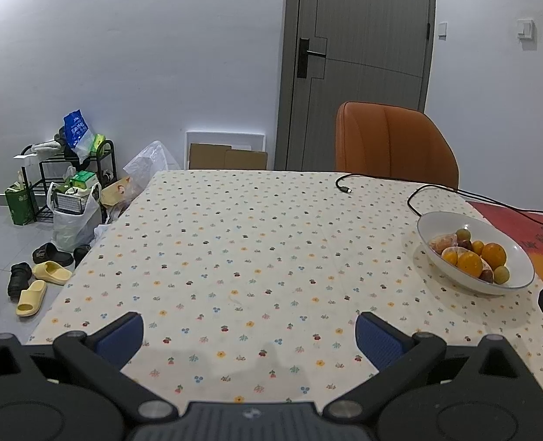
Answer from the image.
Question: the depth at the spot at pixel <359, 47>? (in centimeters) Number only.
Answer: 158.1

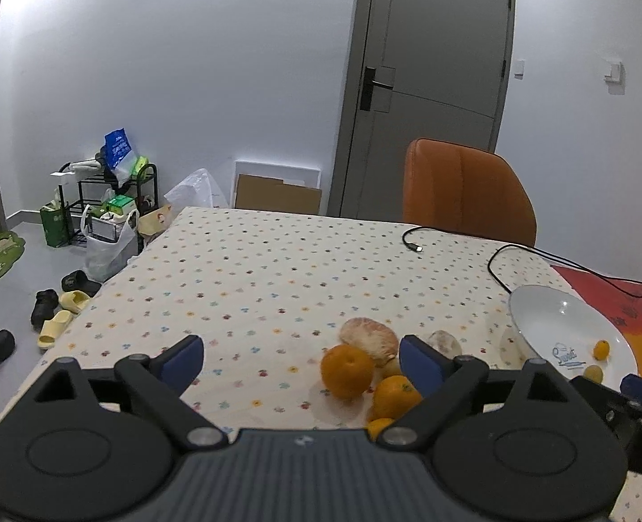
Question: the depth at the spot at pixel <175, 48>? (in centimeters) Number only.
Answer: 135.4

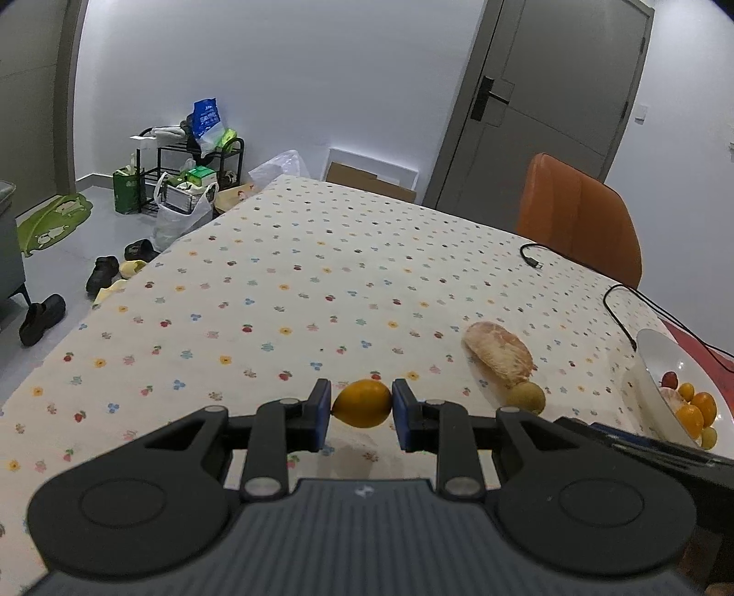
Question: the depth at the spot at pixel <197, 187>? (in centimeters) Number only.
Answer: 134.8

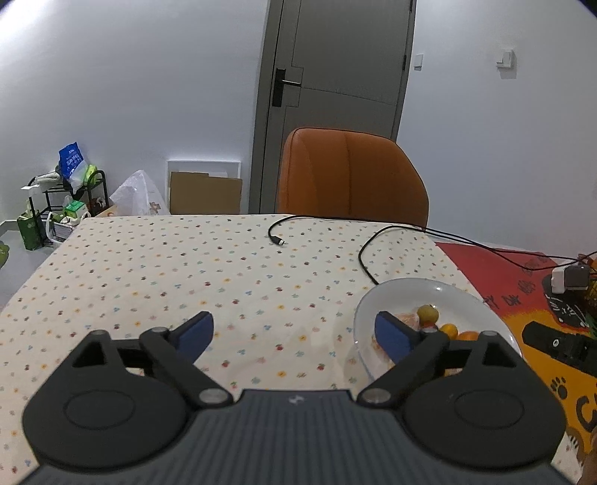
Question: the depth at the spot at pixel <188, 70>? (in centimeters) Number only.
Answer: 123.2

